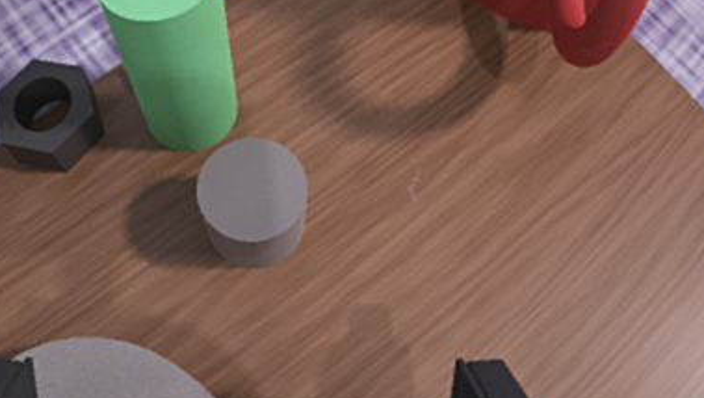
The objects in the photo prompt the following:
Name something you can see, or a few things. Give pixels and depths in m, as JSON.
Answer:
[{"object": "nut", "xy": [39, 93], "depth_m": 0.173}, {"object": "cylinder", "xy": [253, 201], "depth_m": 0.150}]

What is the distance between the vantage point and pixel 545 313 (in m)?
0.172

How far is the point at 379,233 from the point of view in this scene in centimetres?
17.5

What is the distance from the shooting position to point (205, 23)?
0.430 ft

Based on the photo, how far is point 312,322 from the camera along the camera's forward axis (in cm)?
16.6
